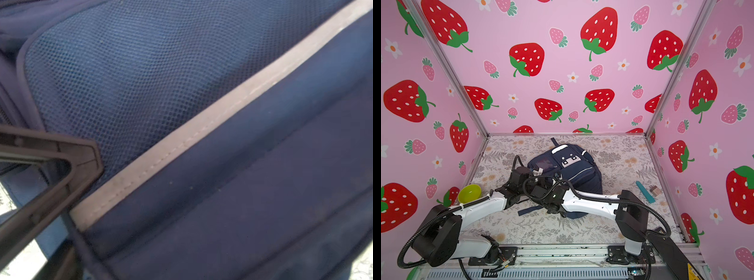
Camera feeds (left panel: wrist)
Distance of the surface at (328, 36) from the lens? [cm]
Approximately 10.3 cm.
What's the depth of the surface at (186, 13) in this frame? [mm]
Approximately 121 mm.
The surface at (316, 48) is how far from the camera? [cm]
Approximately 9.9 cm.
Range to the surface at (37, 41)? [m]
Approximately 0.097 m.
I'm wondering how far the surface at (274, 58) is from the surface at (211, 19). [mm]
Approximately 42 mm.
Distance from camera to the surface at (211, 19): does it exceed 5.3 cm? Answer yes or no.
Yes.
